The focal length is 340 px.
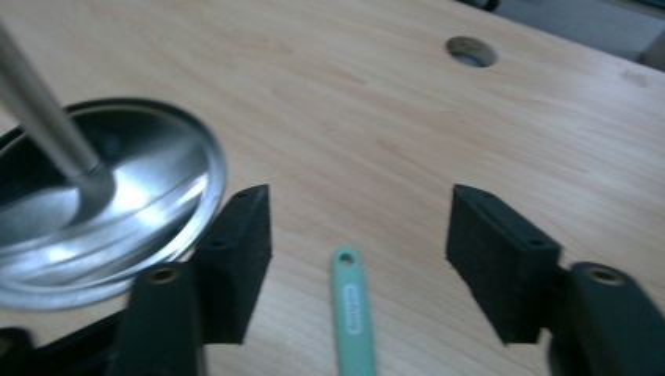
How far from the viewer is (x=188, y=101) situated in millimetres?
249

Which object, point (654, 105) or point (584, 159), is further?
point (654, 105)

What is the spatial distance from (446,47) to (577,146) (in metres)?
0.14

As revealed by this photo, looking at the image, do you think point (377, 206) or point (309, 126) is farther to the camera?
point (309, 126)

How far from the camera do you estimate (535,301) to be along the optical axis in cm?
7.6

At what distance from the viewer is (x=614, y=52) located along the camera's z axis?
148.1 centimetres

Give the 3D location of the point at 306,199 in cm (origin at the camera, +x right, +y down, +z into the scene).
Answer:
(-1.5, 0.7, 21.0)

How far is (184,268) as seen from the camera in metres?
0.07

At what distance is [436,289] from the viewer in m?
0.19

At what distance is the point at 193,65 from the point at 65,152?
131 mm

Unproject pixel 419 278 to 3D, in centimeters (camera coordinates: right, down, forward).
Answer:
(4.8, 5.0, 18.8)

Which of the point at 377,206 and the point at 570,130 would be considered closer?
the point at 377,206

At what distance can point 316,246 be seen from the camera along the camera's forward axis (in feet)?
0.63

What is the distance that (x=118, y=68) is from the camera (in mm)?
263

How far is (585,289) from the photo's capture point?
0.07 meters

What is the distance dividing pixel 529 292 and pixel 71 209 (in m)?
0.22

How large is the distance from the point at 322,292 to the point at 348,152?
98 millimetres

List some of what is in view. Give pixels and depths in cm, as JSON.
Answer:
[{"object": "green handle", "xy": [352, 309], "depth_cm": 16.8}]
